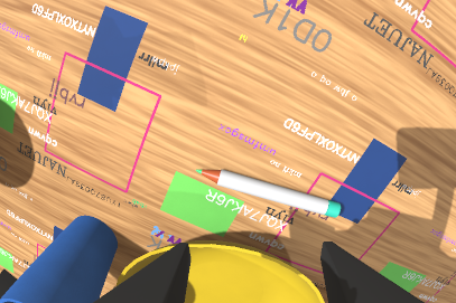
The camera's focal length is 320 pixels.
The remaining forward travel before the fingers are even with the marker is 8.6 centimeters.
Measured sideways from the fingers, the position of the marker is 1.2 centimeters to the right.
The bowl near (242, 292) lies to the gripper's left.
